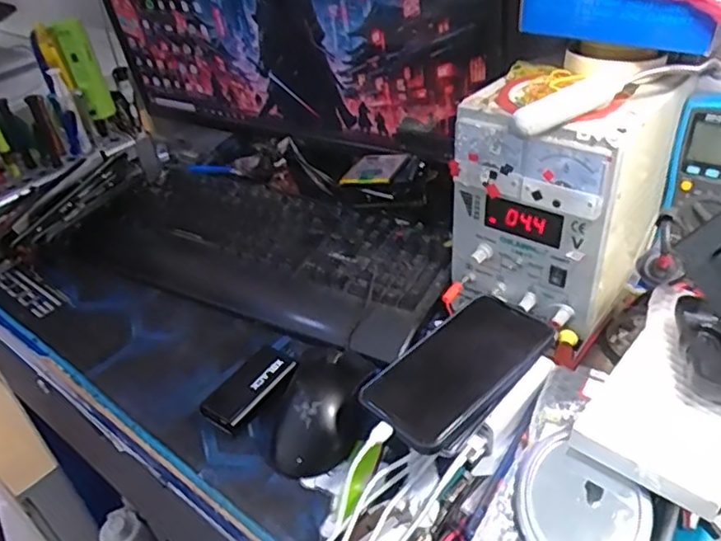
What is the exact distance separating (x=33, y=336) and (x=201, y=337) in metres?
0.19

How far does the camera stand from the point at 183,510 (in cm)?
116.1

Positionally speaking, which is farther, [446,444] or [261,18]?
[261,18]

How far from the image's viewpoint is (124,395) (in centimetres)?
58.0

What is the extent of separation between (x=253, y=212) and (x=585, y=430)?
1.541 ft

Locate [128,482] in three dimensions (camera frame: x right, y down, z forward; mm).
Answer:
(-426, 390, 1143)

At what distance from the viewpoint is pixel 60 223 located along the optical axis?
2.403 ft

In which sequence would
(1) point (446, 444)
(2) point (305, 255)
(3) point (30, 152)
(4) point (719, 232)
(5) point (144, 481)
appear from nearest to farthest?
1. (4) point (719, 232)
2. (1) point (446, 444)
3. (2) point (305, 255)
4. (3) point (30, 152)
5. (5) point (144, 481)

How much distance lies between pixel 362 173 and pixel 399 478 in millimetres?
356

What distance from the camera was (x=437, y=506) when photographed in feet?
1.50

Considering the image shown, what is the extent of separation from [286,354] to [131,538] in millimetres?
705

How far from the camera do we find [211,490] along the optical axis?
1.639 feet

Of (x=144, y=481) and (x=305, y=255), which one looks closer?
(x=305, y=255)

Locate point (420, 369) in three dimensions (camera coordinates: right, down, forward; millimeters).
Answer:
(49, 80, 507)

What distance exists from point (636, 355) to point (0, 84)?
1.08 meters

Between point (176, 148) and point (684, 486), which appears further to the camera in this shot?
point (176, 148)

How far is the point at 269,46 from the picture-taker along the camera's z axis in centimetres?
75.2

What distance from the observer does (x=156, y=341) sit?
649mm

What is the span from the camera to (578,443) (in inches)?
16.57

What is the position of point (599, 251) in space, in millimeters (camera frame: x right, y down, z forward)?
(196, -15, 510)

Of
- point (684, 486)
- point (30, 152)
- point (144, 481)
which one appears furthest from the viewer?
point (144, 481)

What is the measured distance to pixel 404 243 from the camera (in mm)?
669

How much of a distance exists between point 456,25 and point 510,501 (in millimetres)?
435
